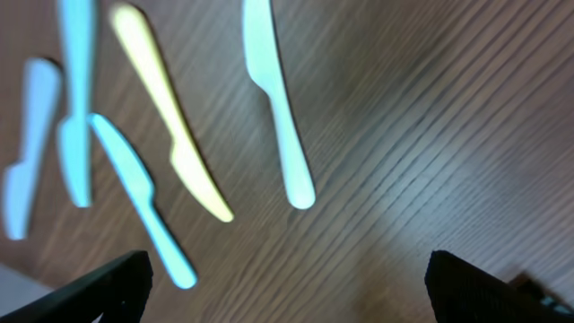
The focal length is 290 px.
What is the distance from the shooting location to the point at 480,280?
0.07 metres

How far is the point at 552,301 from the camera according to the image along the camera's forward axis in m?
0.26

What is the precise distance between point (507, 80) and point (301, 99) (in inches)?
5.44

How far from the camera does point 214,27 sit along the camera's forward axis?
0.20 meters

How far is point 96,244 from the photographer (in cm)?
27.3

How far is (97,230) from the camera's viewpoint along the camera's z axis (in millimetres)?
267

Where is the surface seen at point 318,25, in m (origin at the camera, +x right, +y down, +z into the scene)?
(0.023, -0.088, 0.190)

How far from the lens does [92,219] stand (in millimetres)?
262

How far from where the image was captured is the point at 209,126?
221mm

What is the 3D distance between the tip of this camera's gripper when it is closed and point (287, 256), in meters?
0.17

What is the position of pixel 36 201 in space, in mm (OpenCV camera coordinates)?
(-223, 37, 259)

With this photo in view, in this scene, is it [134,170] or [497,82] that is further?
[134,170]

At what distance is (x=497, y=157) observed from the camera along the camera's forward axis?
0.700 feet

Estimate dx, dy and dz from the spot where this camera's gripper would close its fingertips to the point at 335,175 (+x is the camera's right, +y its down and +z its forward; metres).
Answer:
(0.040, -0.023, 0.133)

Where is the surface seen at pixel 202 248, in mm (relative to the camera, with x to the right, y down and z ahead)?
(-75, 80, 264)

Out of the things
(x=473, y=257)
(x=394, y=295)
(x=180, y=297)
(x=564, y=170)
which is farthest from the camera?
(x=180, y=297)

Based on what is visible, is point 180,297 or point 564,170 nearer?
point 564,170

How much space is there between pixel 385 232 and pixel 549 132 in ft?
0.45

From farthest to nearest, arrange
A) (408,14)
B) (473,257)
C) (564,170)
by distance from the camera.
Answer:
(473,257)
(564,170)
(408,14)

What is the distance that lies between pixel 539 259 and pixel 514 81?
0.517 feet

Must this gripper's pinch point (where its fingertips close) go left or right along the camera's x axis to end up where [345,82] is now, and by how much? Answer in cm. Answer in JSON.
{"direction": "right", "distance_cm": 4.3}

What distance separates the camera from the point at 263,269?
0.27 meters

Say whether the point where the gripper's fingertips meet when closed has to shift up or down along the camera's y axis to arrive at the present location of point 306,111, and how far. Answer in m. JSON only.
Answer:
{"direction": "up", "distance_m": 0.070}

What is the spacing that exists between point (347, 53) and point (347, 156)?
0.07m

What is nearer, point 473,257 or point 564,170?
point 564,170

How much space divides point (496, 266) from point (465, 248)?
34 millimetres

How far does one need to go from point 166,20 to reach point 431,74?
18.3 centimetres
